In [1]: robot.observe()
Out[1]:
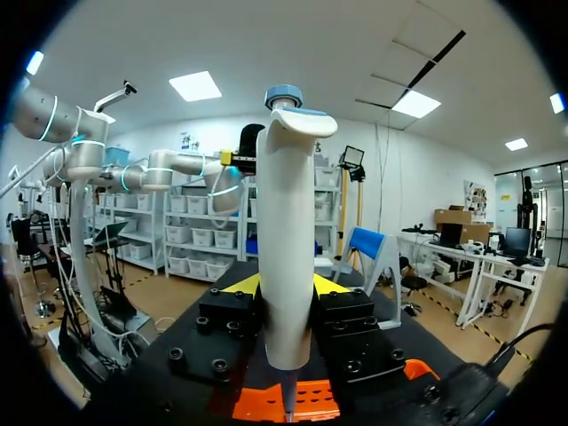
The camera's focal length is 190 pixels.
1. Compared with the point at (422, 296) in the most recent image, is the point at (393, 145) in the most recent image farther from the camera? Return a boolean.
True
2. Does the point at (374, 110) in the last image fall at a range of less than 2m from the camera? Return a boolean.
False
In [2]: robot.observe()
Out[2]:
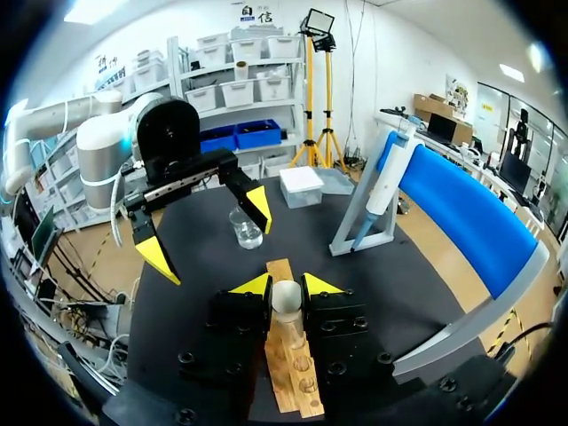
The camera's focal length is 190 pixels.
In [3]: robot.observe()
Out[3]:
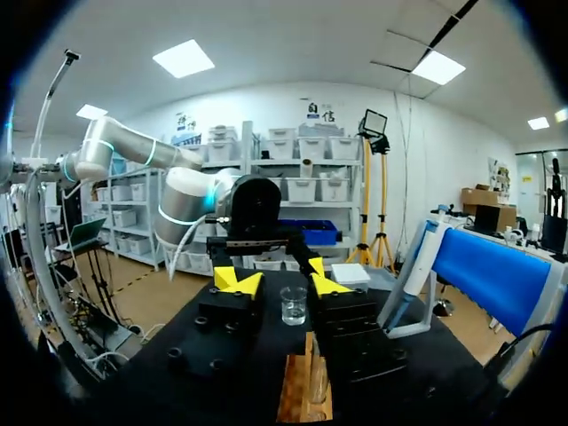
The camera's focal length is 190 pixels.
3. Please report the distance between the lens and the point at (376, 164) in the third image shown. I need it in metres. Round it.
2.2
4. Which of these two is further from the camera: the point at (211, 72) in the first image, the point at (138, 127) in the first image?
point at (138, 127) in the first image
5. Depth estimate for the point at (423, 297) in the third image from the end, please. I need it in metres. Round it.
1.8
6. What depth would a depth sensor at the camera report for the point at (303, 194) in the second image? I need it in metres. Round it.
0.5
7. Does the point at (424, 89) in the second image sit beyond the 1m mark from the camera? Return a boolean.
True
